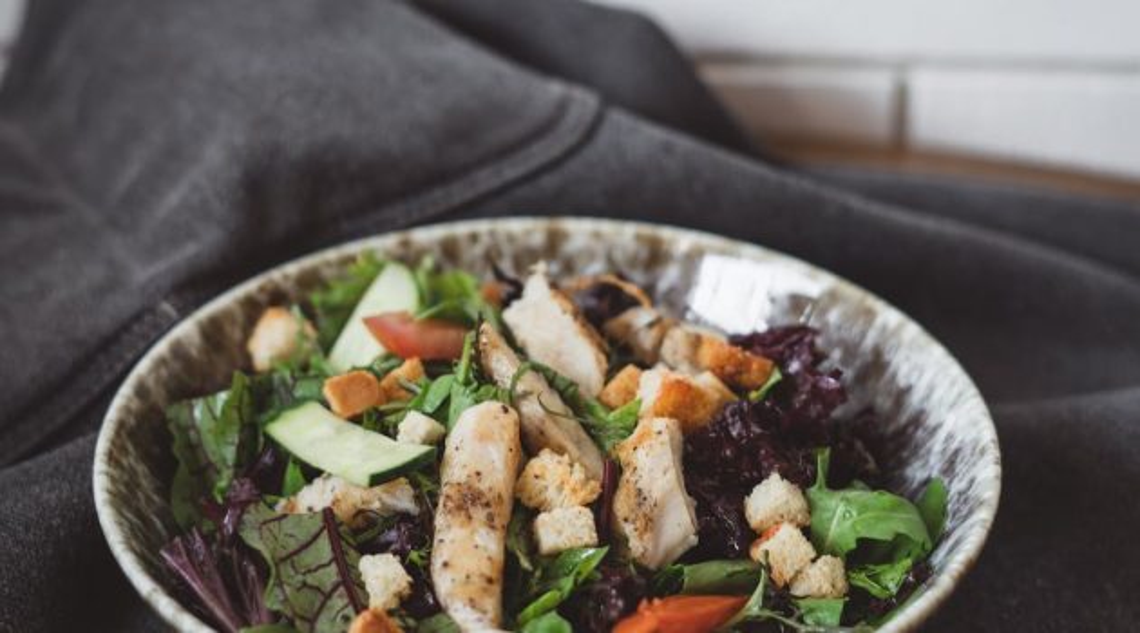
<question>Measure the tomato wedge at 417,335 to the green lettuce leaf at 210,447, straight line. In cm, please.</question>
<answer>I'd say 6.3 cm.</answer>
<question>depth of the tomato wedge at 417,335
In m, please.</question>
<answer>0.478 m or so.</answer>
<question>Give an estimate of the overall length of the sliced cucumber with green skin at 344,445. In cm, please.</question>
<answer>That's around 4.2 cm.</answer>
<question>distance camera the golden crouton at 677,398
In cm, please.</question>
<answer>Looks like 44.5 cm.</answer>
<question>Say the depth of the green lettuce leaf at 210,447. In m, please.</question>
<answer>Around 0.467 m.</answer>
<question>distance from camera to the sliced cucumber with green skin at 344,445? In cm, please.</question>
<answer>Estimated at 43.6 cm.</answer>
